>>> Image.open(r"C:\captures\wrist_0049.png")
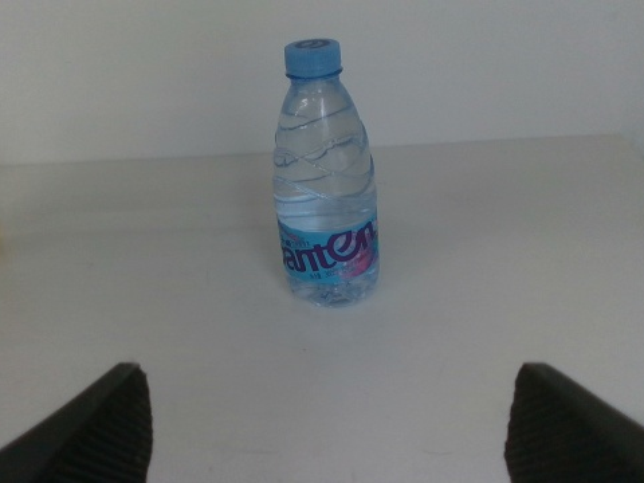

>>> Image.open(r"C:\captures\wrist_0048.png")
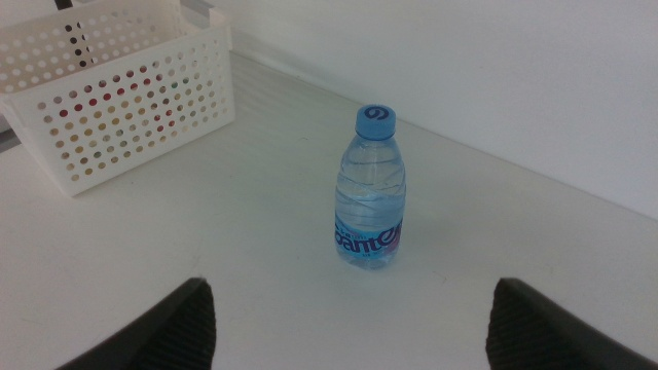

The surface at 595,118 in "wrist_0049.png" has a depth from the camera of 605 millimetres.
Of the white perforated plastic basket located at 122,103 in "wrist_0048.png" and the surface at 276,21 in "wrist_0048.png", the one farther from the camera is the surface at 276,21 in "wrist_0048.png".
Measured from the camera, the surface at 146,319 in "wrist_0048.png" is 93 millimetres away.
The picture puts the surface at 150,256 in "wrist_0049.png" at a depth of 489 millimetres.
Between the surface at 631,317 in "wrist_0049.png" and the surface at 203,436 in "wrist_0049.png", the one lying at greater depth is the surface at 631,317 in "wrist_0049.png".
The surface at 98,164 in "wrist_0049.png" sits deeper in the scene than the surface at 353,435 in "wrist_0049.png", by 349 millimetres.
